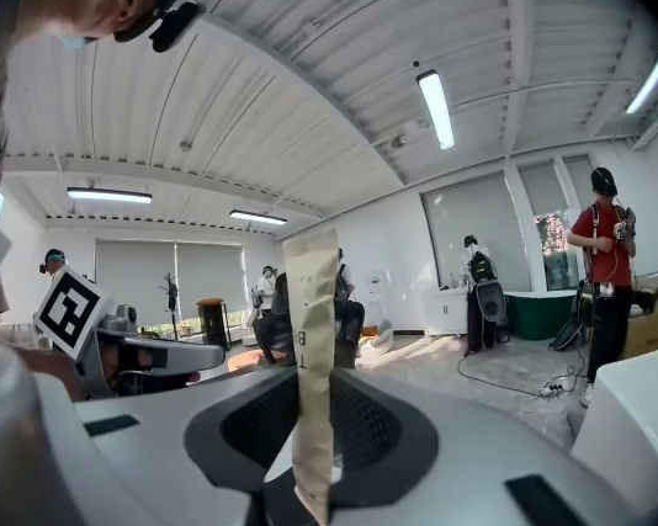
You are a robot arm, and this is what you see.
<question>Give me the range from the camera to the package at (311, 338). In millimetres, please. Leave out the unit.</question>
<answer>84</answer>
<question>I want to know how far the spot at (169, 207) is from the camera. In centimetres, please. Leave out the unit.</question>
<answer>275.3</answer>
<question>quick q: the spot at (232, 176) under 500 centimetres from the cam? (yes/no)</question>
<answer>yes</answer>
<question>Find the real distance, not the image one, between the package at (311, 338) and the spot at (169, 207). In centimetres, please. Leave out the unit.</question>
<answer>412.1</answer>
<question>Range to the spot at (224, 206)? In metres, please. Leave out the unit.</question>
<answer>3.276</answer>
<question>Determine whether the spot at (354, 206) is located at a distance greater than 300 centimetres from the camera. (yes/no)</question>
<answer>yes</answer>
